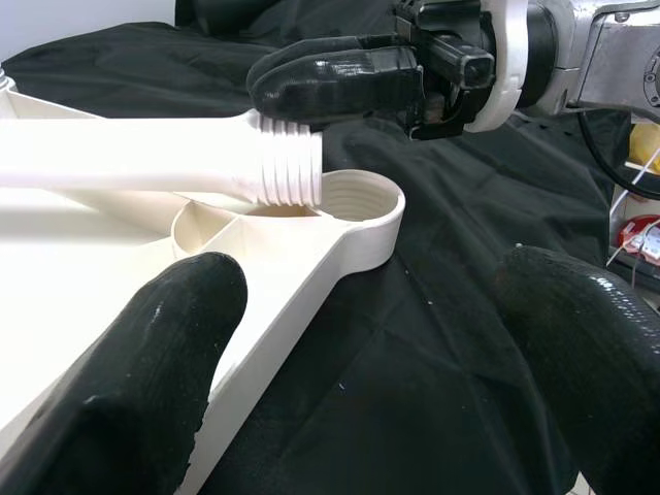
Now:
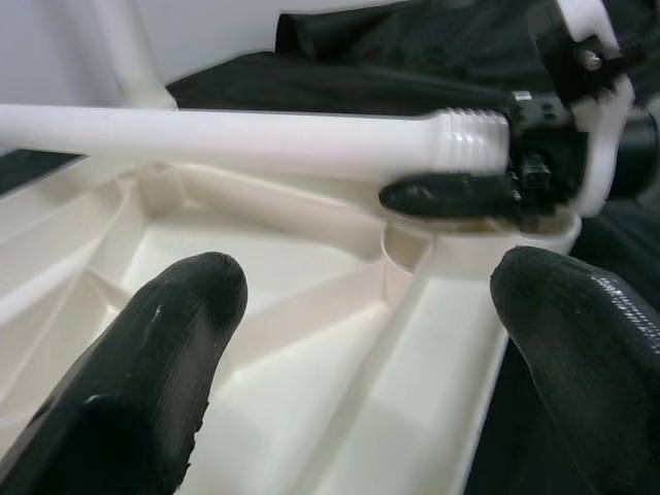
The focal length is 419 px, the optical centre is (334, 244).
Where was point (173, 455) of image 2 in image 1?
on the gripper
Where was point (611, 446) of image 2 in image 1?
on the gripper
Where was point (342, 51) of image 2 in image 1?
[241, 27]
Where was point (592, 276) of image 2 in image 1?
on the gripper
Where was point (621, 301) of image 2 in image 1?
on the gripper
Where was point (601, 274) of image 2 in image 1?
on the gripper
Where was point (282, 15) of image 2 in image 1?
out of view
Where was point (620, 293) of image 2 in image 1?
on the gripper
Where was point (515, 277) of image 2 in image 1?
on the gripper
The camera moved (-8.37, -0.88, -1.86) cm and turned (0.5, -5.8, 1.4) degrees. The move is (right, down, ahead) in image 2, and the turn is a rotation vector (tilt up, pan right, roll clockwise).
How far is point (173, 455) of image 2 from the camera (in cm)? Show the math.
In image 1: it moves with the camera, so can't triangulate
Depth by eye: about 6.5 cm
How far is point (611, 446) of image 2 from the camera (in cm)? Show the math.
In image 1: it moves with the camera, so can't triangulate
Depth by eye: about 6.4 cm
